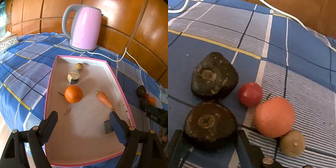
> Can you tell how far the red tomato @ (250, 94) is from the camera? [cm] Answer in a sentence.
The red tomato @ (250, 94) sits about 14.0 centimeters away.
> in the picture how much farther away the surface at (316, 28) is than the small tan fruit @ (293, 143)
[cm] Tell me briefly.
25.2 centimeters, approximately.
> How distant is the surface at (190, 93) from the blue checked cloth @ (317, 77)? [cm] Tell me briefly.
approx 19.4 centimeters
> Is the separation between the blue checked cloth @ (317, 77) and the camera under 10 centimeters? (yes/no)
No.
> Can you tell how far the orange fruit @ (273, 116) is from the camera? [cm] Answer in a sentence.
Its depth is about 11.9 centimeters.
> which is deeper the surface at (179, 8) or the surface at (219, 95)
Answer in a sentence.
I'd go with the surface at (179, 8).
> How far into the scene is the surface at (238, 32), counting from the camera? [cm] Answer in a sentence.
I'd estimate 23.7 centimeters.
